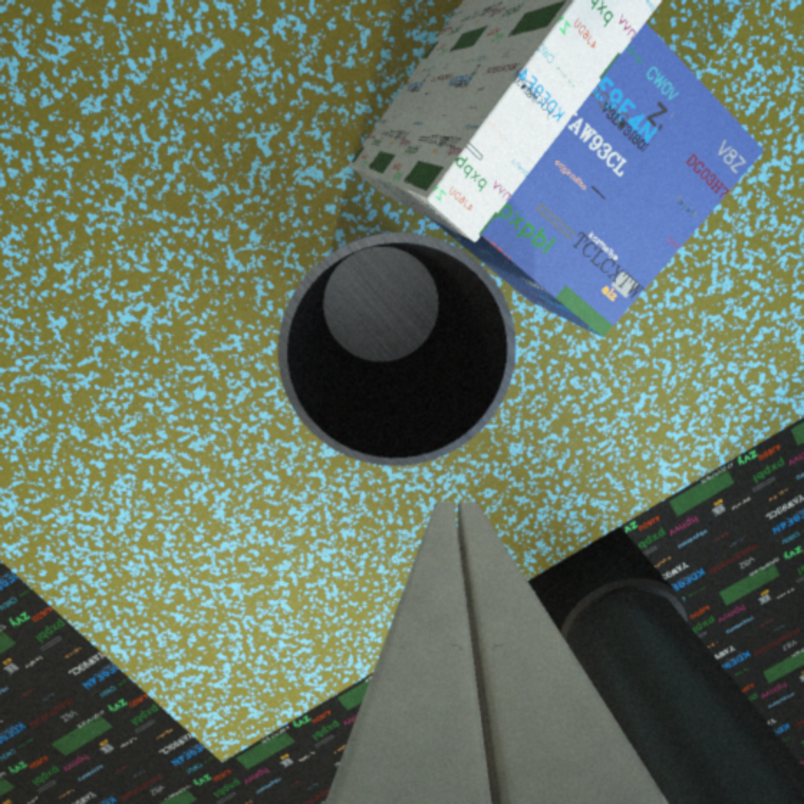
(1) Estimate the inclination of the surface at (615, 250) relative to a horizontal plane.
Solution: Around 0 degrees.
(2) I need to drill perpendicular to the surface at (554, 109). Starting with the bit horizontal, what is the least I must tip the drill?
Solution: Around 76 degrees.
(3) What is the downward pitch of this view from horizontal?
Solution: Around 71 degrees.
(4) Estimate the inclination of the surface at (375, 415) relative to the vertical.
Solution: Around 4 degrees.
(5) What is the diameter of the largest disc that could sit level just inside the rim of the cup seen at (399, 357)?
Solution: Around 78 mm.
